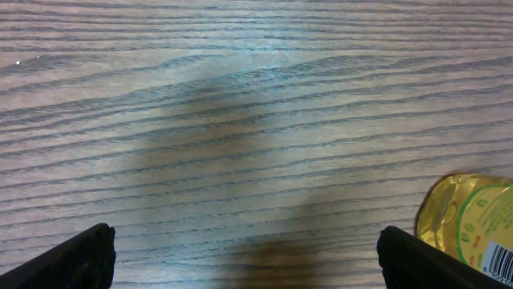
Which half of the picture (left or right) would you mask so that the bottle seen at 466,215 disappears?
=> right
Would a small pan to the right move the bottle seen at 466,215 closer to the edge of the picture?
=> no
